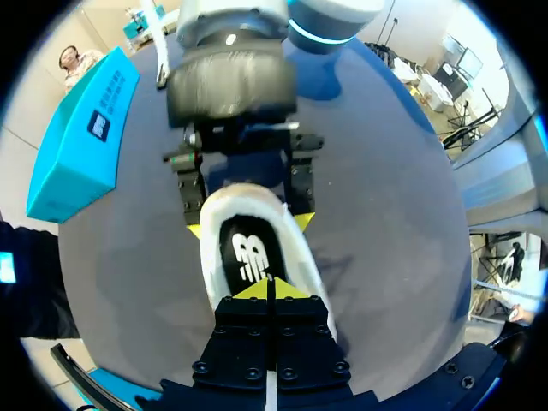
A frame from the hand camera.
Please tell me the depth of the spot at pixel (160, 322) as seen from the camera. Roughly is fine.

roughly 19 centimeters

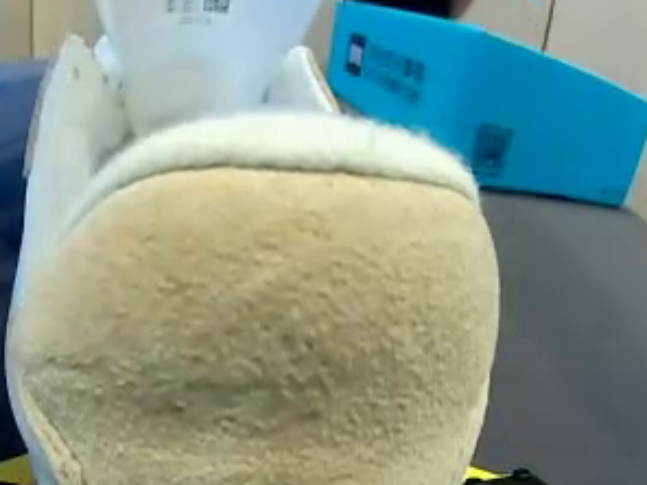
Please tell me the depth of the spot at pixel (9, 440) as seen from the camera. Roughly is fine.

roughly 12 centimeters

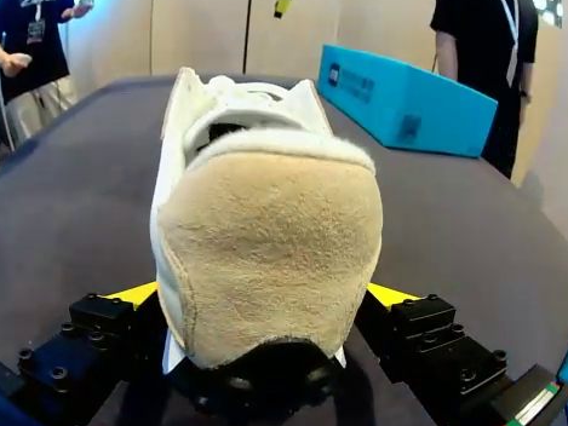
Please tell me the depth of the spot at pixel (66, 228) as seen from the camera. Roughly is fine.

roughly 16 centimeters

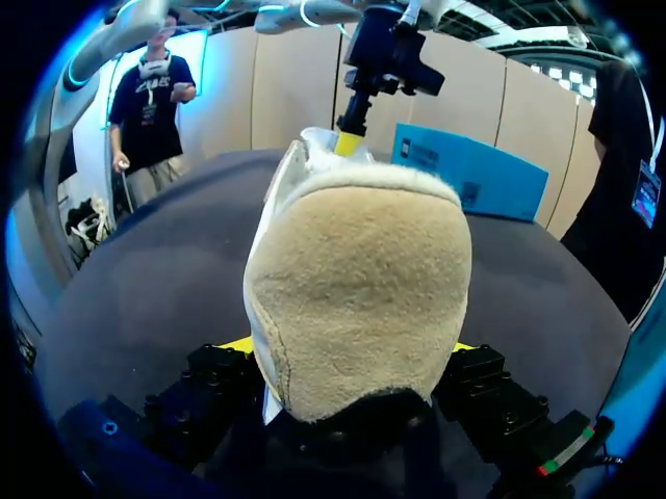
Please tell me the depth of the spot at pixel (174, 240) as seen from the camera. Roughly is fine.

roughly 22 centimeters

